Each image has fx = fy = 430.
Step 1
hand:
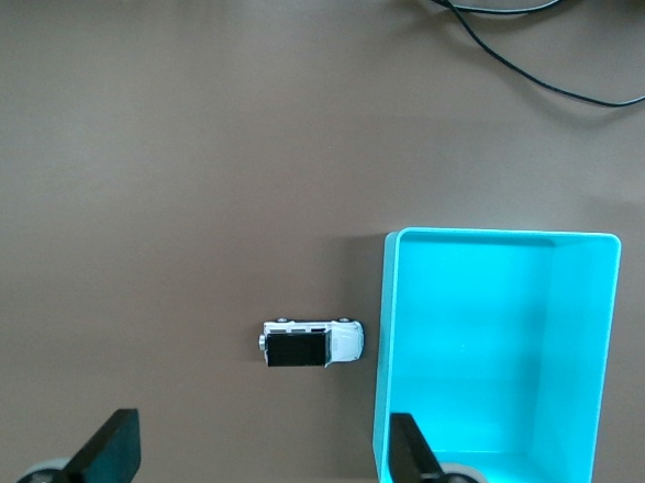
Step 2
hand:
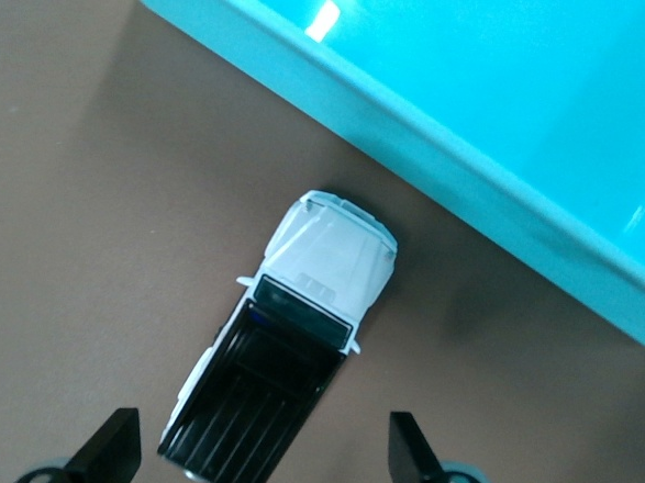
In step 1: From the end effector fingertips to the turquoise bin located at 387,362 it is 0.34 meters.
